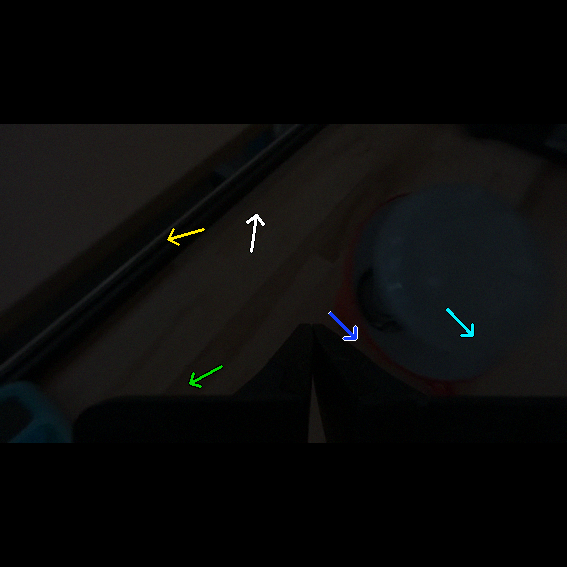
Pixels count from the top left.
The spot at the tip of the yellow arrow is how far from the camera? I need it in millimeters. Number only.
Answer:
327
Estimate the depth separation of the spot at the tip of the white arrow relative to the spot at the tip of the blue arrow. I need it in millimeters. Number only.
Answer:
73
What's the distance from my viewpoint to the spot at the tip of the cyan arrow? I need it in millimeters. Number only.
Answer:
142
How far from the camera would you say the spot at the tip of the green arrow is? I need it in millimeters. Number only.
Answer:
272
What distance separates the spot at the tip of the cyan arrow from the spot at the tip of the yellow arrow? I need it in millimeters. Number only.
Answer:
303
